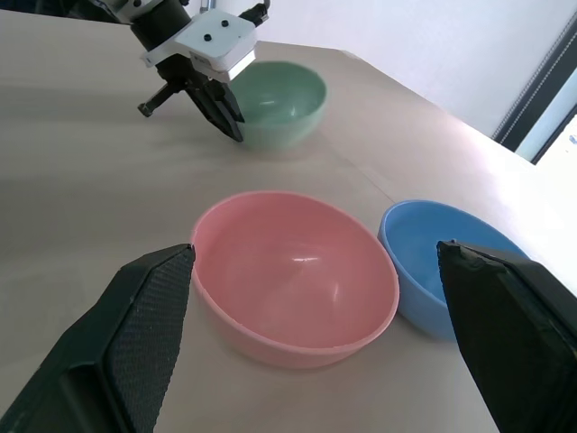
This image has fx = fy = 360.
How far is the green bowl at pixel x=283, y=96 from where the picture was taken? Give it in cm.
43.5

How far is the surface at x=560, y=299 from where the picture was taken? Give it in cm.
6.3

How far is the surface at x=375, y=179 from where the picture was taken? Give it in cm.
42.7

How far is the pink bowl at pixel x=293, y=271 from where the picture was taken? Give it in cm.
27.0

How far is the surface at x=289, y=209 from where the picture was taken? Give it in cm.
27.3

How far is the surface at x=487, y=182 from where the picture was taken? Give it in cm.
51.4

